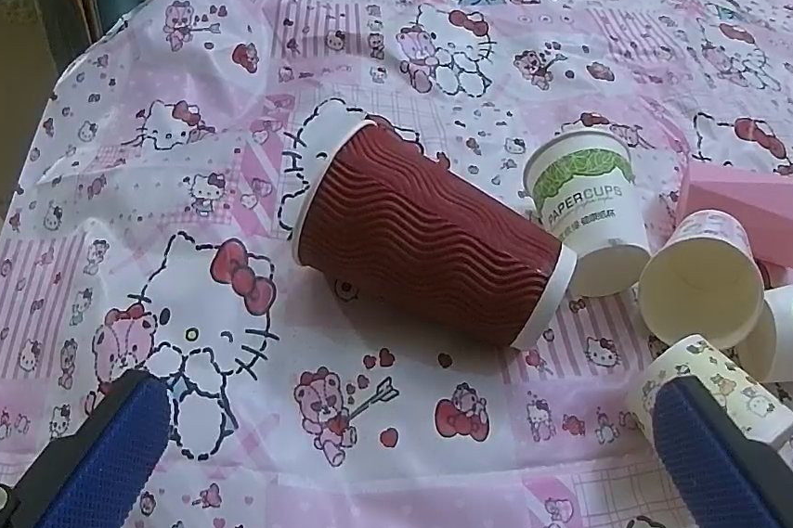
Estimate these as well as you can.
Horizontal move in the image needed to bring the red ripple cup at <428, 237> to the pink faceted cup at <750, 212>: right.
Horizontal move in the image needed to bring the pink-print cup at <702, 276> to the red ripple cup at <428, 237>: left.
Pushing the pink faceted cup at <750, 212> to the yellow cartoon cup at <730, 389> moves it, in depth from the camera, closer
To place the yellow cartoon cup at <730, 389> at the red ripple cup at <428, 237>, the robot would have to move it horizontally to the left in the image.
